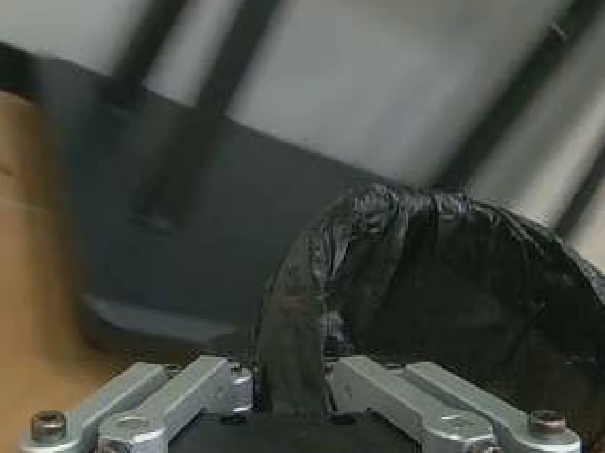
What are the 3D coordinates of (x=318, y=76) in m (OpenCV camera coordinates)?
(0.022, -0.213, 1.050)

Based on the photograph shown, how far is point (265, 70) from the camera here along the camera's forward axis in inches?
39.75

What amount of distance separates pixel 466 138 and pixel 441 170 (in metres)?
0.060

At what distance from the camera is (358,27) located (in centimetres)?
102.3

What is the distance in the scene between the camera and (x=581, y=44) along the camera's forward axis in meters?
1.027

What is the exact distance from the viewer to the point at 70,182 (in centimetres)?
65.3

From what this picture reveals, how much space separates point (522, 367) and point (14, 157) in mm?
650

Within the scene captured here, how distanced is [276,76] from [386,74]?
170 millimetres

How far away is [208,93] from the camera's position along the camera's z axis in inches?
25.14

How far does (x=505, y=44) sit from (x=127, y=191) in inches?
26.86

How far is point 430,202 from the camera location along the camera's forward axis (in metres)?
0.287

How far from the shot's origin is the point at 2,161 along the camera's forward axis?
2.565 ft

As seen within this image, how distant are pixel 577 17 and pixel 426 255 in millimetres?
819

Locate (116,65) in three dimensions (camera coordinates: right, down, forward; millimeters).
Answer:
(-208, -180, 810)

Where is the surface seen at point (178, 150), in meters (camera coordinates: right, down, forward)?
(-0.110, -0.068, 0.652)

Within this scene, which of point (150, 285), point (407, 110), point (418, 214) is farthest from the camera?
point (407, 110)

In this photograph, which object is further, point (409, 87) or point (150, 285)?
point (409, 87)

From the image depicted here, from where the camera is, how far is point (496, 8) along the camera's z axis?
108.4cm

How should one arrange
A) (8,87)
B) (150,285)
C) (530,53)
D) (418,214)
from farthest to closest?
1. (530,53)
2. (8,87)
3. (150,285)
4. (418,214)

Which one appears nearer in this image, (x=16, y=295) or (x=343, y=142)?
(x=16, y=295)

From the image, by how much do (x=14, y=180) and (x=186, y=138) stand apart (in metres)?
0.235

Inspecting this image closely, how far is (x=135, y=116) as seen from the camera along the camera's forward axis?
839 mm

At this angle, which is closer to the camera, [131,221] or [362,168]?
[131,221]
